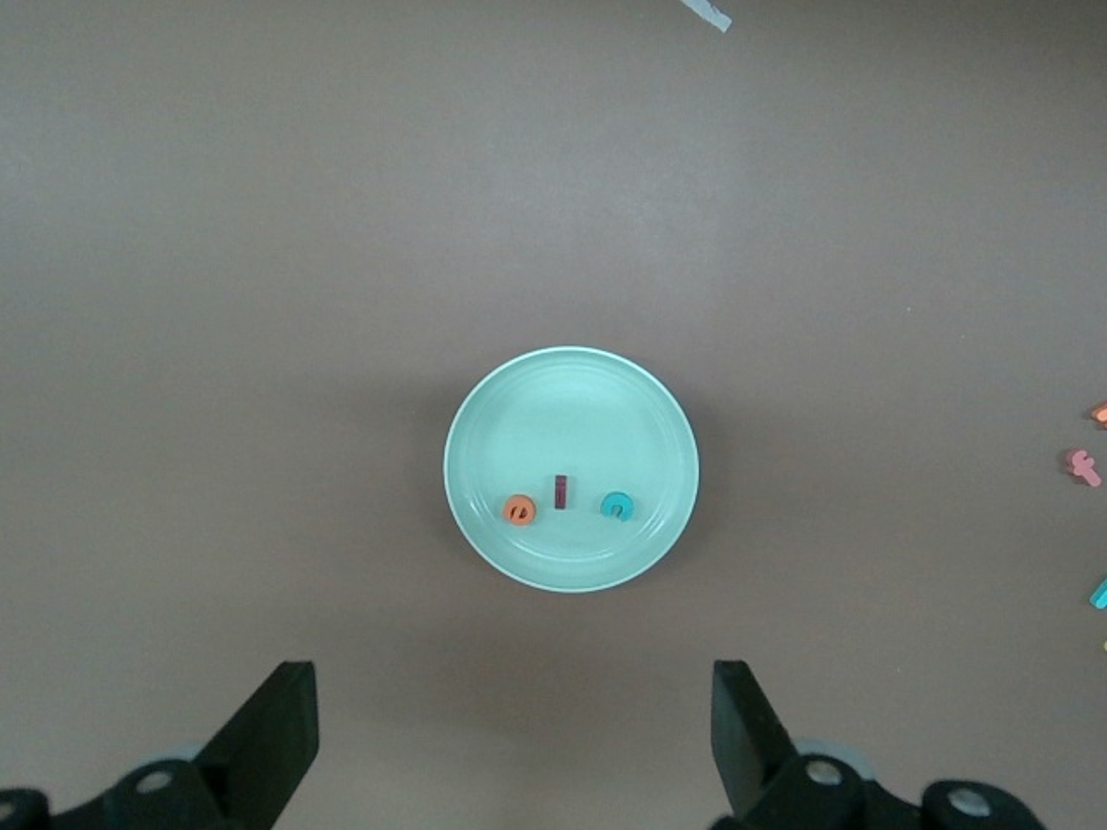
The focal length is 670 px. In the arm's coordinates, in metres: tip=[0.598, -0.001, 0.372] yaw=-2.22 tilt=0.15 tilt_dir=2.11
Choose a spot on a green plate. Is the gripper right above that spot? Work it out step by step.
Green plate: pixel (578, 414)
Going straight down, the gripper lands at: (572, 394)
Offset right in the image ≈ 0.005 m
Offset up in the image ≈ -0.016 m
Image right, in the arm's axes = (cos(yaw), sin(yaw)) = (cos(-2.22), sin(-2.22)) = (-0.605, -0.797)
Image up, in the arm's axes = (-sin(yaw), cos(yaw)) = (0.797, -0.605)
Move = offset right × image right + offset up × image up = 0.005 × (-0.605, -0.797) + (-0.016) × (0.797, -0.605) = (-0.016, 0.006) m
Goal = tip + move = (0.598, -0.001) + (-0.016, 0.006) = (0.582, 0.005) m
Length of the move = √((-0.016)² + 0.006²) = 0.017 m
Lined up (within 0.02 m)? 0.017 < 0.02, so yes
